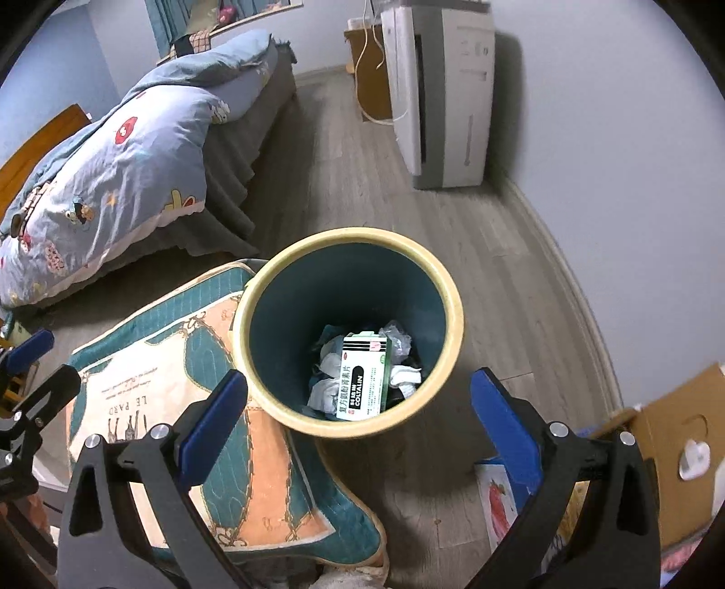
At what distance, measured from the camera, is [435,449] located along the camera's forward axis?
0.431 m

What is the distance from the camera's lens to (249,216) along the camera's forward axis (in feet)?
2.839

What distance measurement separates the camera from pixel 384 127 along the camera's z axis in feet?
3.686

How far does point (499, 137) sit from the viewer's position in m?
0.677

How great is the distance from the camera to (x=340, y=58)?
6.690 ft

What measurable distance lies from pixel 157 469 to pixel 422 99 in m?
0.790

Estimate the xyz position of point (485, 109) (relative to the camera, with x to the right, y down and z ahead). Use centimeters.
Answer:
(34.7, -51.2, 57.7)

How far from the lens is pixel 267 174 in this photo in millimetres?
1013

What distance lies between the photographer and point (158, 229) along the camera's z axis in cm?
53.6

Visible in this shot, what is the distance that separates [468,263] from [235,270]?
1.699 ft

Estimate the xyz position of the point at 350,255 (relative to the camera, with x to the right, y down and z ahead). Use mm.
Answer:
(-12, -57, 384)

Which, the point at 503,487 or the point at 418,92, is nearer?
the point at 503,487

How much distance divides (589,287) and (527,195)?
1.048 ft

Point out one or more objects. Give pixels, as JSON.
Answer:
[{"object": "cardboard box", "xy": [671, 435]}]

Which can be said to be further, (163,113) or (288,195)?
(288,195)

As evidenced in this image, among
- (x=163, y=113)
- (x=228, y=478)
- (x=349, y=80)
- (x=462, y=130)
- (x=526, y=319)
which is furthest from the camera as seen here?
(x=349, y=80)

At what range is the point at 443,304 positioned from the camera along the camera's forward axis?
30.0cm

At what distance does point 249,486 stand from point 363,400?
0.202 meters
